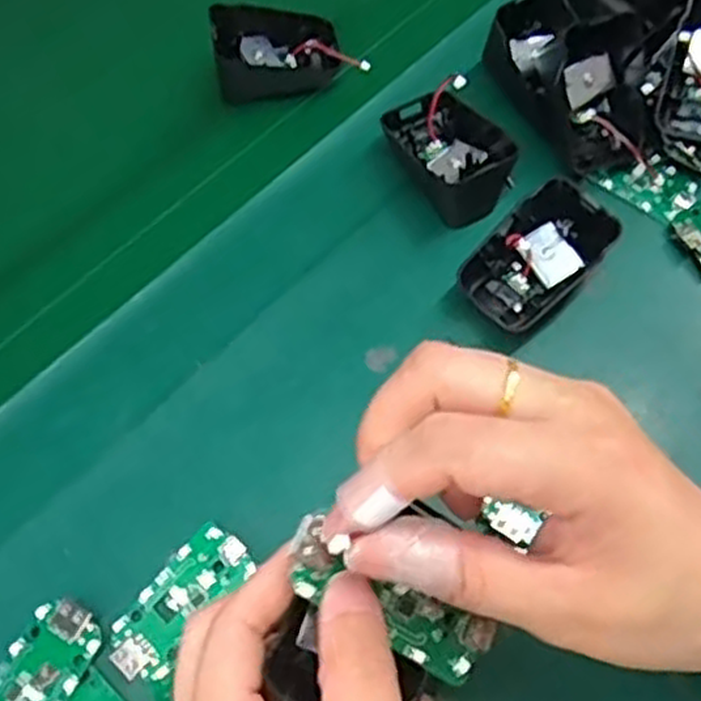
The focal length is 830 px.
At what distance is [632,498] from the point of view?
20.2 cm

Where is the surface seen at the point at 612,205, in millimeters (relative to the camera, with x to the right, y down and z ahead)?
(133, -73, 422)

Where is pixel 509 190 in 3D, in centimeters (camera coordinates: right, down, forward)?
(8.1, -8.2, 42.5)

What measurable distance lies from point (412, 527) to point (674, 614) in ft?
0.225

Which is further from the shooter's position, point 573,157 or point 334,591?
point 573,157

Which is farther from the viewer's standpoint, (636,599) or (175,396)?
(175,396)

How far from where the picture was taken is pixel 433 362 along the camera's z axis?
223 millimetres

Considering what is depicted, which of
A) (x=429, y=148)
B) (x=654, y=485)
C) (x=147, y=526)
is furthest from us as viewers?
(x=429, y=148)

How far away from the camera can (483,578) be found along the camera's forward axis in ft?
0.708

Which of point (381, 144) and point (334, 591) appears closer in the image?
point (334, 591)

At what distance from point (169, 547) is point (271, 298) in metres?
0.125

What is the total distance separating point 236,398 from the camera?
0.372 meters

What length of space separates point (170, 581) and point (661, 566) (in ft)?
0.646

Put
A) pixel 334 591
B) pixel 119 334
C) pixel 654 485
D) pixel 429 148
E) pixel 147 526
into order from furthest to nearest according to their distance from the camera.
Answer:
pixel 429 148 > pixel 119 334 > pixel 147 526 > pixel 334 591 > pixel 654 485

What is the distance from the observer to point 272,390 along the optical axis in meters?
0.373

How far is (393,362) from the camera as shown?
15.06 inches

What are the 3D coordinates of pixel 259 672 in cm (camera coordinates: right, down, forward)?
(-2.5, 8.8, 22.6)

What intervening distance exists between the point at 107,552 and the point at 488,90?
306mm

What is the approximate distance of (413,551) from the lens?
0.217m

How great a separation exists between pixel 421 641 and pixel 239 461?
0.466ft

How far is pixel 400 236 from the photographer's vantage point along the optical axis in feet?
1.360

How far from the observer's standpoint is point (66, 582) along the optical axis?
0.334 metres

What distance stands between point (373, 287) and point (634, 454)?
0.209 meters
